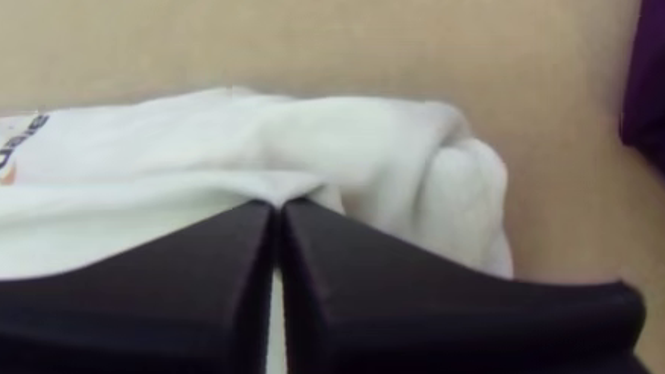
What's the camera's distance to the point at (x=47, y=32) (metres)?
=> About 0.211 m from the camera.
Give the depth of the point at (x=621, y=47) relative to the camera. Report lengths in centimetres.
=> It's roughly 20.0 cm from the lens.
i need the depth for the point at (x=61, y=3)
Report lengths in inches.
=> The point at (x=61, y=3) sits about 8.4 in away.
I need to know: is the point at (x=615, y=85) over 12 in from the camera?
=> No.
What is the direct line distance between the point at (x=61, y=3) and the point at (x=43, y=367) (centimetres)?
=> Somewhere around 22.5 cm.
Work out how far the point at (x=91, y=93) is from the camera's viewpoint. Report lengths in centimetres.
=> Maybe 20.3 cm.
